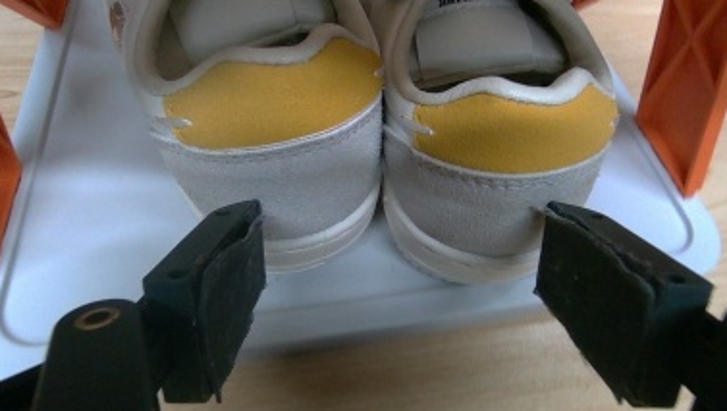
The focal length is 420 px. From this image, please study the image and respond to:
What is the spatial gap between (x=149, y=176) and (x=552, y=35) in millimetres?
129

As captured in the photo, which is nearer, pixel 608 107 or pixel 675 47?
pixel 608 107

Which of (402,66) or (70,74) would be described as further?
(70,74)

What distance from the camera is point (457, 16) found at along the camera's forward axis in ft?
0.32

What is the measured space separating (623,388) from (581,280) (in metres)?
0.02

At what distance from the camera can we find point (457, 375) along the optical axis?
0.13m

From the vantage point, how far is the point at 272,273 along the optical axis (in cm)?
13.0

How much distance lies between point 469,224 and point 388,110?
35 millimetres

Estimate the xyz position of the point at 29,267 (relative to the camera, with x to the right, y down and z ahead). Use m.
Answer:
(-0.099, 0.018, 0.123)

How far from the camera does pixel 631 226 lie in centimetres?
14.9

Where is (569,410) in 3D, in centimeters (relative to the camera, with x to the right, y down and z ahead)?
(6.2, 6.2, 12.6)

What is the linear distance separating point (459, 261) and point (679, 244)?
0.09 m

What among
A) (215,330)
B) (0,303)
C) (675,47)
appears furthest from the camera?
(675,47)

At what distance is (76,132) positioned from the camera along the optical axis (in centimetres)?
14.8

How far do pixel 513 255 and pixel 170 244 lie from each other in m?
0.10

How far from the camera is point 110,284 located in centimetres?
12.3

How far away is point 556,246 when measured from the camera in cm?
8.8

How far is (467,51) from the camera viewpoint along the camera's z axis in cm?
9.0

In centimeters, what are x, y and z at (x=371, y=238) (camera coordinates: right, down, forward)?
(0.2, 1.1, 13.9)

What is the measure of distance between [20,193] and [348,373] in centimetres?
11.9

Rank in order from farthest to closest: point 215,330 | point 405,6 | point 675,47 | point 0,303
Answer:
1. point 675,47
2. point 0,303
3. point 405,6
4. point 215,330

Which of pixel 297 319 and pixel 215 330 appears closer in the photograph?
pixel 215 330

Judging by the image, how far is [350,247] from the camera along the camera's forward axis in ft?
0.45
